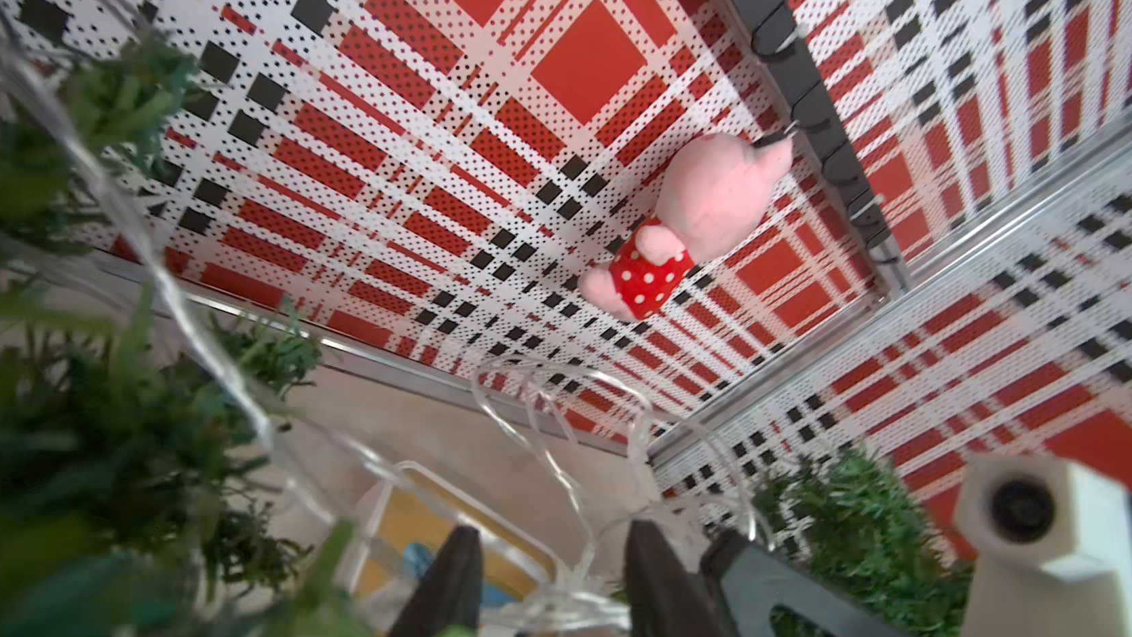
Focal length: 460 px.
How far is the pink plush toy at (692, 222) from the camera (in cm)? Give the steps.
Actual size ≈ 7.4 cm
Edges: (659, 197), (729, 251)
Size in the image = √((729 − 659)² + (251 − 197)²) = 88 px
Depth = focal length × actual size ÷ size in the image = 460 × 7.4 ÷ 88 = 38.7 cm
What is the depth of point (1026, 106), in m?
0.495
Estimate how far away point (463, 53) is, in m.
0.340
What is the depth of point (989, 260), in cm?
61.3
